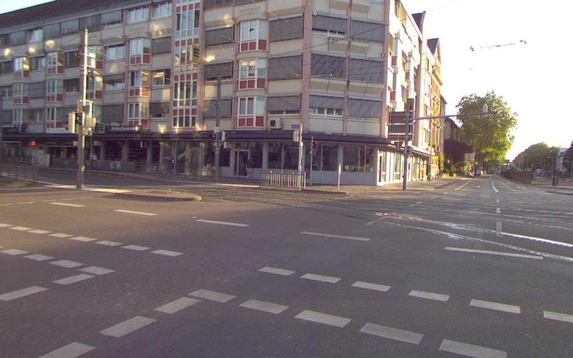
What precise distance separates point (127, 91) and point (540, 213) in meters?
38.8

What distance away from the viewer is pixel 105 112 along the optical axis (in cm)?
4488

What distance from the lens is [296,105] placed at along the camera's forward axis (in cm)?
3396

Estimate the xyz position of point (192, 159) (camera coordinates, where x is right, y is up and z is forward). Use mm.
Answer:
(-8487, 1738, 39547)

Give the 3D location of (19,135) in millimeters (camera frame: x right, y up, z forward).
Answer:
(-31198, 4929, 51054)

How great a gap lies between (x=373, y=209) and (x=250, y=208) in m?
3.93

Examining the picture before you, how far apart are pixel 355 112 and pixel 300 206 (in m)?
21.6

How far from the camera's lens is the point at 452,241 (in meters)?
8.48

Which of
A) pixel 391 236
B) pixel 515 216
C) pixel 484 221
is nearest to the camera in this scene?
pixel 391 236

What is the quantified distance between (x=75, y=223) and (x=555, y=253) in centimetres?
958

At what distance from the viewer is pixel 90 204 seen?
12938mm

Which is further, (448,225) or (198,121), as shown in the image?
(198,121)

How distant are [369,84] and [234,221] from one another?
26.3m

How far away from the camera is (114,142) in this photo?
160 feet

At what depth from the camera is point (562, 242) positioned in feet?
28.3

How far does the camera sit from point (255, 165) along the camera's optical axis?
3668 centimetres

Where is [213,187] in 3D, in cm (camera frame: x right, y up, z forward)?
(-364, -40, 2207)

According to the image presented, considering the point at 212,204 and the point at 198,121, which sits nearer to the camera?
the point at 212,204

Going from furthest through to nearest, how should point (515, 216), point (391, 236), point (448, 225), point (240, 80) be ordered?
point (240, 80) > point (515, 216) > point (448, 225) > point (391, 236)

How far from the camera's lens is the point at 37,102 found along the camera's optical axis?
168ft

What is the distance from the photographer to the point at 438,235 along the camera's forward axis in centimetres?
932

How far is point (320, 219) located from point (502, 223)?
4.71 metres

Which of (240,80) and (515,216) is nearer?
(515,216)
